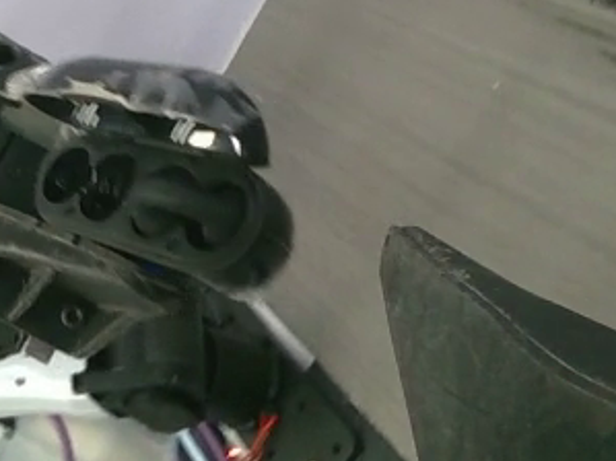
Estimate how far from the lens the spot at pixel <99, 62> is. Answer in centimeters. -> 16.3 cm from the camera.
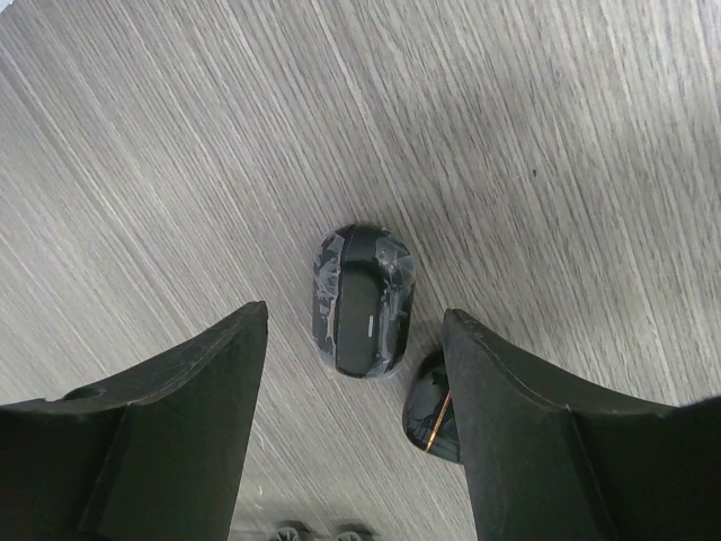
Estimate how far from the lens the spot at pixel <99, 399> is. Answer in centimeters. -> 7.1 cm from the camera.
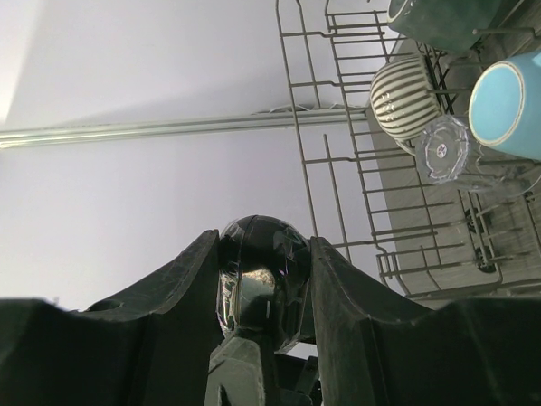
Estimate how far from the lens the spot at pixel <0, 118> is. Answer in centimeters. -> 82.0 cm from the camera.
